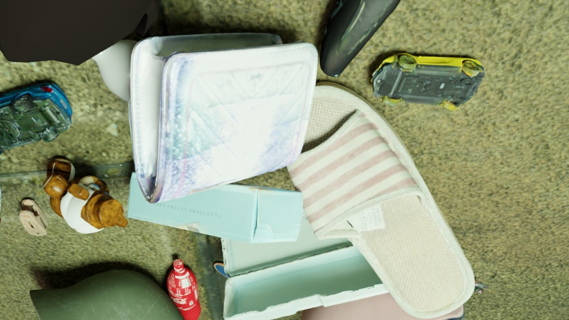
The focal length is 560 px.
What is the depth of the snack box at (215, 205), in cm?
56.6
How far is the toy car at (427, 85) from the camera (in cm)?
52.7
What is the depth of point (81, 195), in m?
0.56
